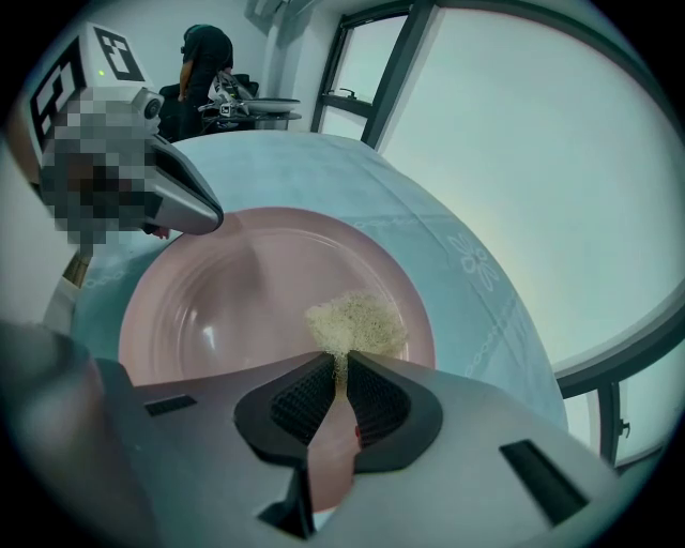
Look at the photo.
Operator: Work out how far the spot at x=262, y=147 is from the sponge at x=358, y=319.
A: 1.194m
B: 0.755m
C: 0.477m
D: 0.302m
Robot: C: 0.477m
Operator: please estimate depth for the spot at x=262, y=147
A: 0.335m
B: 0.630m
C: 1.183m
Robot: A: 0.335m
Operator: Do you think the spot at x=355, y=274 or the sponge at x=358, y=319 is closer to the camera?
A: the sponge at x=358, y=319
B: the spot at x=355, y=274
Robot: A: the sponge at x=358, y=319
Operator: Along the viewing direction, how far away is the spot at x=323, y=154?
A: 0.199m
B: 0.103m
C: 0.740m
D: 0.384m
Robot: D: 0.384m
